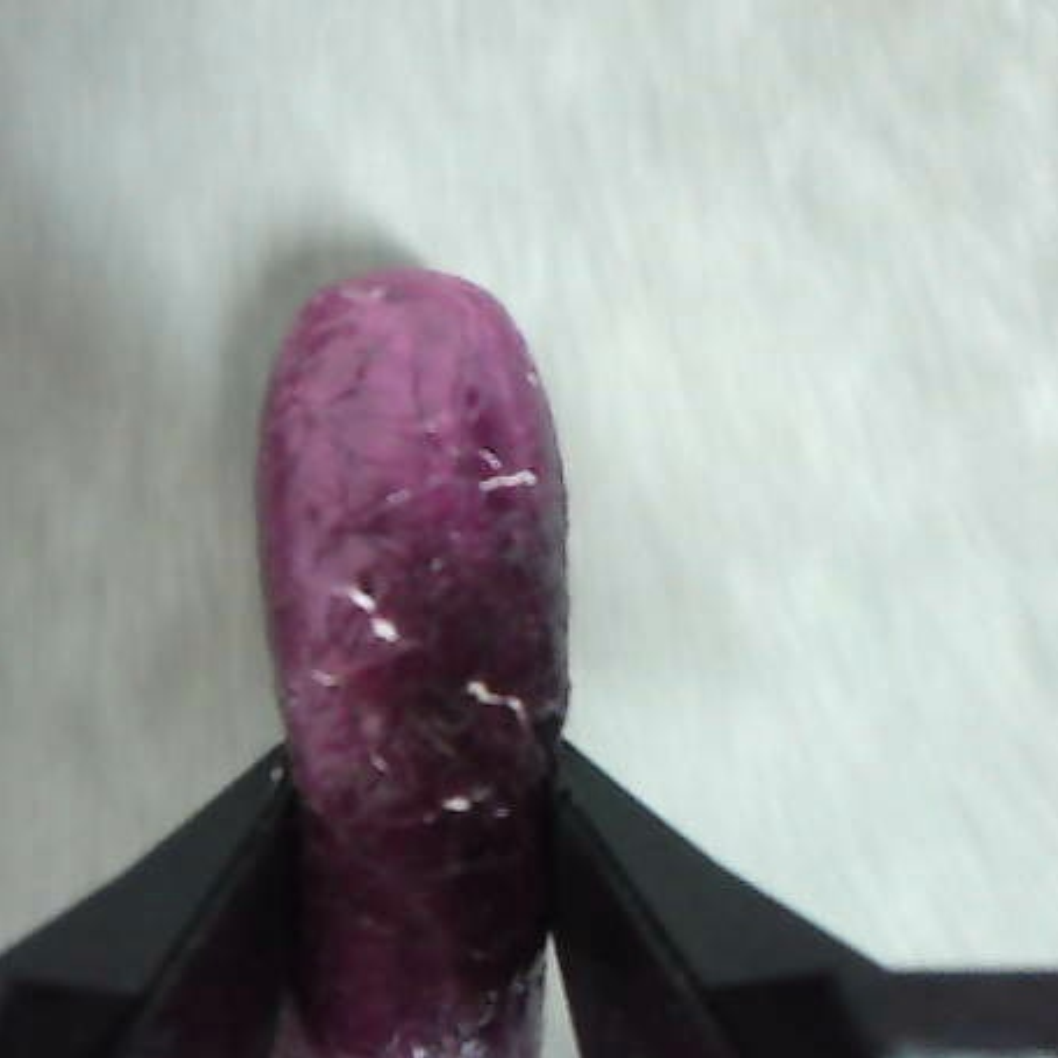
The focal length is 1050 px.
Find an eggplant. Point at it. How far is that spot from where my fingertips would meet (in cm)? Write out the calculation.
Where the fingertips would meet: at (421, 773), depth ≈ 13.3 cm
Eggplant: at (410, 584), depth ≈ 10.4 cm
Ahead = object depth - fingertip depth = 10.4 - 13.3 = -2.9 cm
Right of the fingertips ≈ -0.1 cm
Down from the fingertips ≈ -2.4 cm
Total distance = sqrt(ahead^2 + right^2 + down^2) = sqrt((-2.9)^2 + (-0.1)^2 + (-2.4)^2) = 3.8 cm
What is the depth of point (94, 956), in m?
0.081
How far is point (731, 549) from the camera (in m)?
0.164
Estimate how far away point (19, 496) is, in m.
0.153
